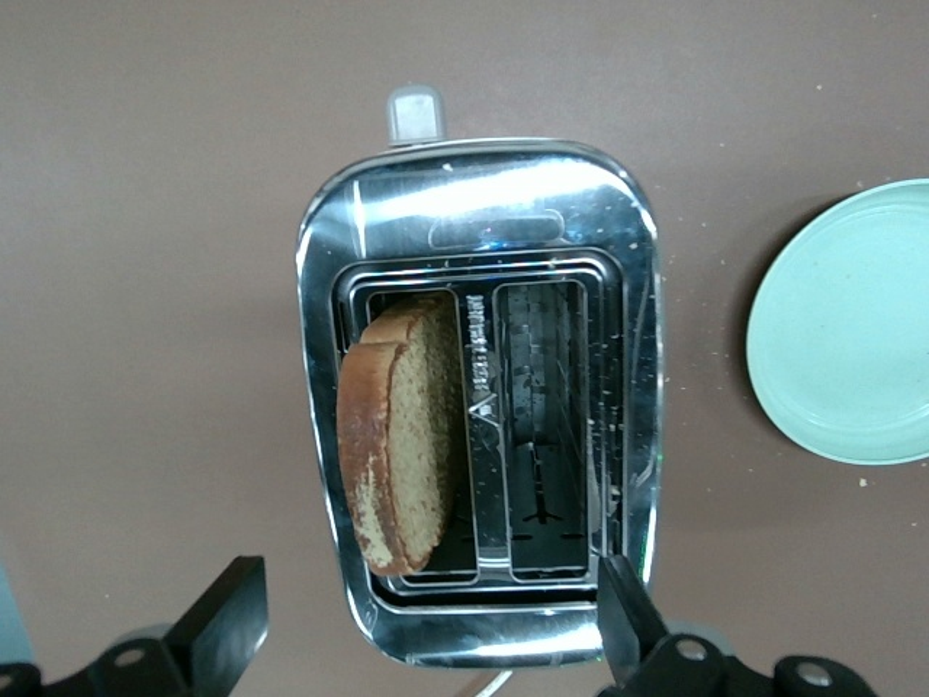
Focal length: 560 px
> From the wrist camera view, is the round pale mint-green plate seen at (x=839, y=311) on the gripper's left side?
no
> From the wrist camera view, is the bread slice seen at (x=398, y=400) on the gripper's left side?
yes
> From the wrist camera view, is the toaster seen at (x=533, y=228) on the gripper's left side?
no
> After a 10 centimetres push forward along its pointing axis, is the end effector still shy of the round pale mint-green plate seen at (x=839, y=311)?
yes
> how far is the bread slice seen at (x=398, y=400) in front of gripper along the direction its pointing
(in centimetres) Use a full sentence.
Only counting the approach direction, the bread slice seen at (x=398, y=400) is forward of the fingertip plane by 5.0 centimetres.
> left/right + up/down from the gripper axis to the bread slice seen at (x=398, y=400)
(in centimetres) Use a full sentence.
In the gripper frame, pointing the fingers straight at the bread slice seen at (x=398, y=400) calls for a shift of 1.6 centimetres to the left and 4.1 centimetres up.
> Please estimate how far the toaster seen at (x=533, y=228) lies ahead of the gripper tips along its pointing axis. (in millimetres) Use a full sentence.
In the pointing direction, the distance still to close between the jaws and the toaster seen at (x=533, y=228) is 63 millimetres.
